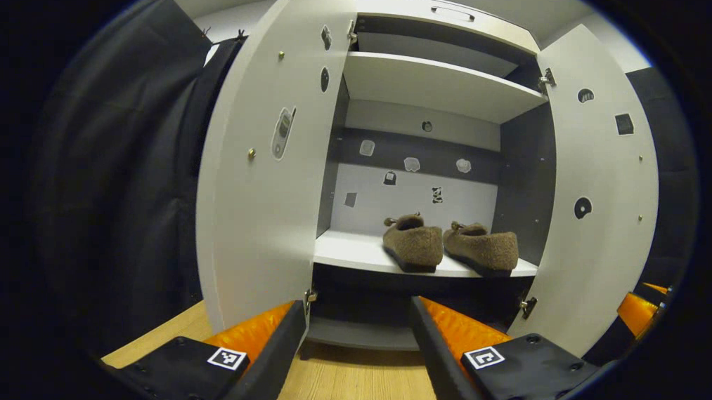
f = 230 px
Prompt: How far from the camera would you say the spot at [447, 323] is? (in inches)
Response: 4.0 inches

Prompt: Work out how far the spot at [424, 302] is from the camera's viewpoint. (in inches)
Response: 5.2 inches

Prompt: Which has more distance from the camera: the spot at [267, 229] or the spot at [266, 91]?
Response: the spot at [267, 229]

Prompt: Along the viewing direction, how far away is the spot at [190, 106]? (in inches)
Response: 28.5 inches

